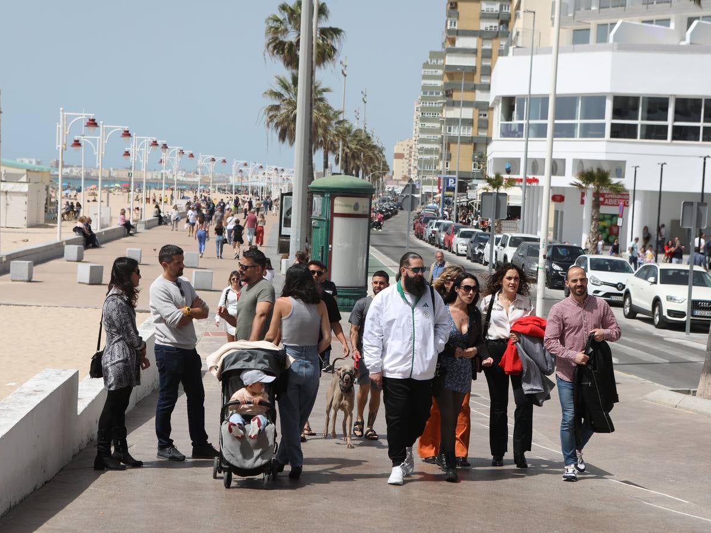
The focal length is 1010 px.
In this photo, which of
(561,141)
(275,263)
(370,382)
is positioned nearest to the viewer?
(370,382)

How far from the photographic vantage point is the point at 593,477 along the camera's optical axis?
8.21 m

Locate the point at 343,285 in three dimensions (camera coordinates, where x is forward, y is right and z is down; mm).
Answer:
(21452, -258, 408)

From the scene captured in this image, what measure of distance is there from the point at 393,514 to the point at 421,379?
111cm

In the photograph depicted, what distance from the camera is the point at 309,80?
766 inches

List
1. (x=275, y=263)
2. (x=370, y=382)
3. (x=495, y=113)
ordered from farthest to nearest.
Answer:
(x=495, y=113), (x=275, y=263), (x=370, y=382)

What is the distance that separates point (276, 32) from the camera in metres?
42.9

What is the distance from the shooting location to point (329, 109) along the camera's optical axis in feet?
211

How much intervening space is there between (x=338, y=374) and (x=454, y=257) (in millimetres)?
41566

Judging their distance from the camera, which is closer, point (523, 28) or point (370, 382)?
point (370, 382)

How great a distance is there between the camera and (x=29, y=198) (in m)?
52.8

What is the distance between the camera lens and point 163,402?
25.9 feet

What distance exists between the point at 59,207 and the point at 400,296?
36284 mm

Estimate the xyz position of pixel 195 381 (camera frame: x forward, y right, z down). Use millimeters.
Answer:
(7976, -1266, 905)

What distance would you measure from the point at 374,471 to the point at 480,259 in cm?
3780

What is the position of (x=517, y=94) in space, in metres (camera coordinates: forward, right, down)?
(59.57, 9.53, -10.12)

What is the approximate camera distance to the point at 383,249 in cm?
5374

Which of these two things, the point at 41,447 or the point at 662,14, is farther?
the point at 662,14

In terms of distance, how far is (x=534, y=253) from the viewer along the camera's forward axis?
1359 inches

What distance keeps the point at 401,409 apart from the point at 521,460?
1.61 meters

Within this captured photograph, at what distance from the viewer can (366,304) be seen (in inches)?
348

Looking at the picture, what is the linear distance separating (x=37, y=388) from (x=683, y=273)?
21.0 m

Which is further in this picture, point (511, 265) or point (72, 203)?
point (72, 203)
